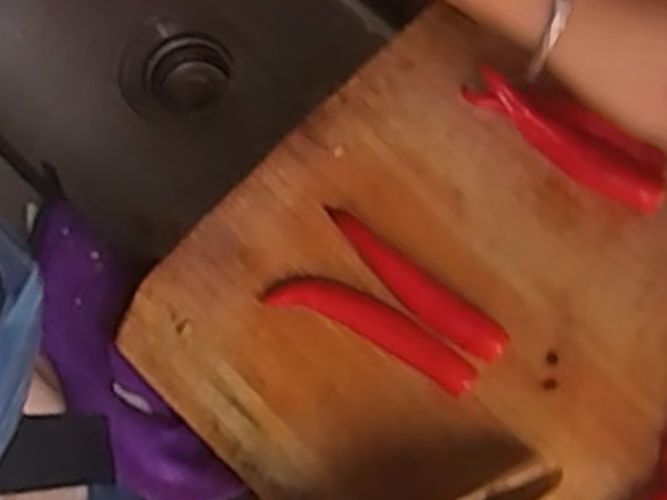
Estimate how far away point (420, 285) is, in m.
0.465
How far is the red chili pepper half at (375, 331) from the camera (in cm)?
46.7
